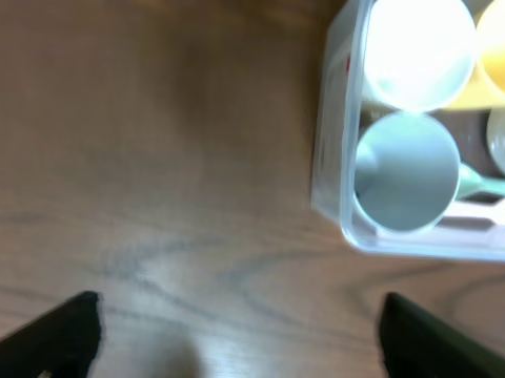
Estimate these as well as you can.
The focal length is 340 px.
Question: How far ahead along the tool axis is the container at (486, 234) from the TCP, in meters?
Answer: About 0.198 m, forward only.

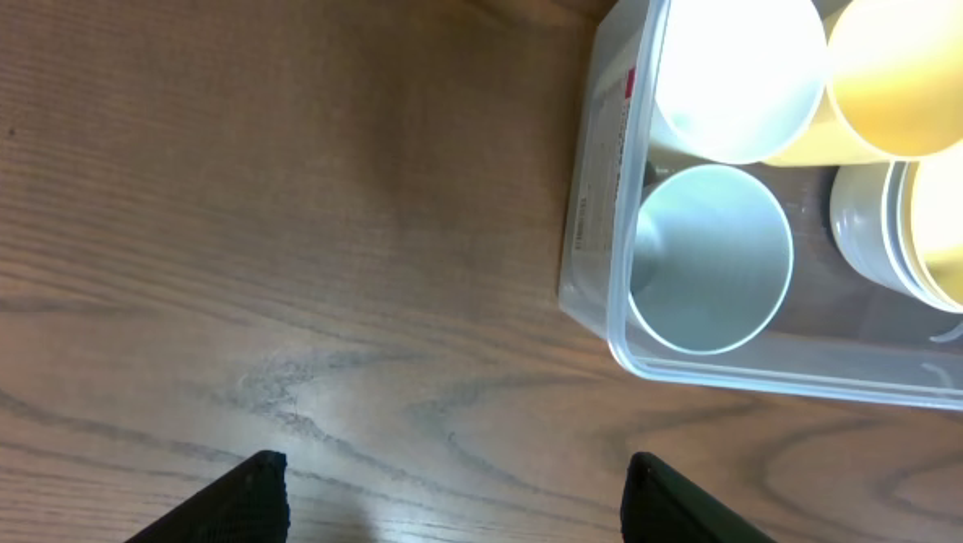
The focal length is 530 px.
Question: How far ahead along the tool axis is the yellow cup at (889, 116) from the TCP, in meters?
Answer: About 0.178 m, forward only.

